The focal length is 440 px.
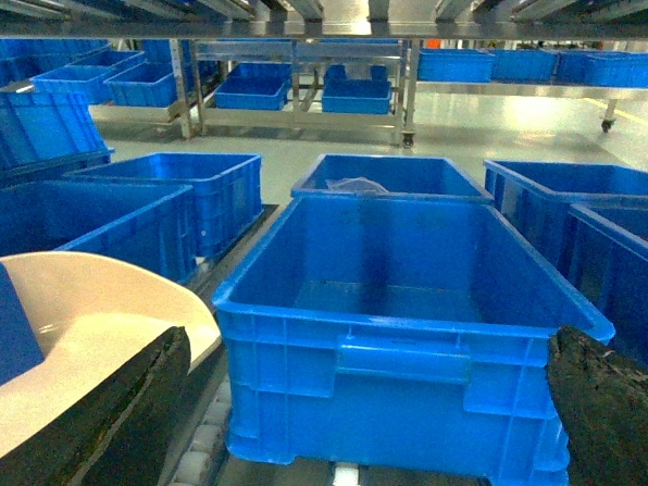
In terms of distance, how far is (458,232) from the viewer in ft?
2.388

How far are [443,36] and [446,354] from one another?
837 millimetres

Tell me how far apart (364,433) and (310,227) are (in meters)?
0.419

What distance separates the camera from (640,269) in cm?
52.6

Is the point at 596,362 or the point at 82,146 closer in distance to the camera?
the point at 596,362

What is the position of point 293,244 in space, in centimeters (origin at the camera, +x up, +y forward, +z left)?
(-0.2, 66.4, 4.8)

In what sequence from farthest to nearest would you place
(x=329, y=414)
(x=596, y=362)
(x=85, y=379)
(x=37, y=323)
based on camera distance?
1. (x=329, y=414)
2. (x=37, y=323)
3. (x=85, y=379)
4. (x=596, y=362)

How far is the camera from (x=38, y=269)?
32.9 centimetres

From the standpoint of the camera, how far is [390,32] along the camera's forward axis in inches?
39.85

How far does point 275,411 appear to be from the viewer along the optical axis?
38.1cm

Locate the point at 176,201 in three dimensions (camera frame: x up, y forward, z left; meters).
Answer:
(0.069, 0.730, 0.248)

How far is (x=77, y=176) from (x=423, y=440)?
808mm

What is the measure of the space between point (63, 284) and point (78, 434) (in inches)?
12.50

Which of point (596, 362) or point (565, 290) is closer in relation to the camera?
point (596, 362)

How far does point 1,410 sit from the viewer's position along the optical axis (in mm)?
263

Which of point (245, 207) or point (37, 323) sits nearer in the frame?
point (37, 323)

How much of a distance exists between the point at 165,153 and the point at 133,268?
2.947 ft

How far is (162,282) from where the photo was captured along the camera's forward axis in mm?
325

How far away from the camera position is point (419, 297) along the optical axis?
29.16 inches

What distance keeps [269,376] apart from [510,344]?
195 mm

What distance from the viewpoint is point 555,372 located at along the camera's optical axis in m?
0.094

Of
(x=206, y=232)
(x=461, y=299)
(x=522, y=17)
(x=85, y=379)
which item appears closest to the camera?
(x=85, y=379)

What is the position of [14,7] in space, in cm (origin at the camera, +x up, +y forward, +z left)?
(50.3, 92.8, 65.9)
